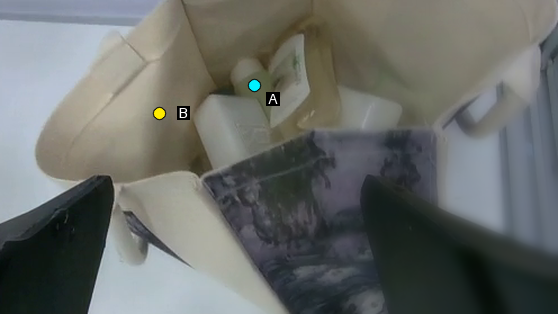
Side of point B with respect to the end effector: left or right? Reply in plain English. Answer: For point B, it's left.
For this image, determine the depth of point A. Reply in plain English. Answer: The depth is 518 millimeters.
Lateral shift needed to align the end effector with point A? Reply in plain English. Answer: About 19 millimeters right, I think.
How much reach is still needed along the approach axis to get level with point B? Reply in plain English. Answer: About 189 millimeters.
